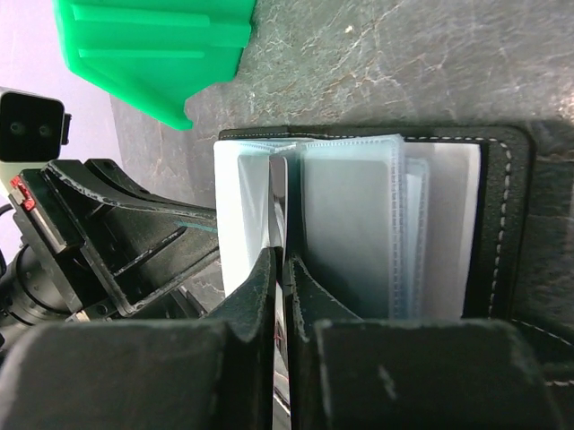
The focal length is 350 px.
I want to know how far the point at <421, 123> is from the camera. (in metres) Round it.
0.10 m

I want to know how far the point at <295, 206> is from the camera. (in metres) Round it.
0.14 m

I want to know how far the point at <361, 308> is from the camera. (in metres) Round it.
0.11 m

I want to know how far the point at <171, 255> is from the camera. (in metres) Round it.
0.20 m

I want to know how far the point at <514, 47> is from the camera. (in metres) Round it.
0.08 m

I want to know how far the point at <413, 253> is from the camera. (in metres) Round it.
0.10 m

How much distance lies between the point at <361, 308> and the point at <171, 255>, point to point (metres)? Round it.
0.13 m

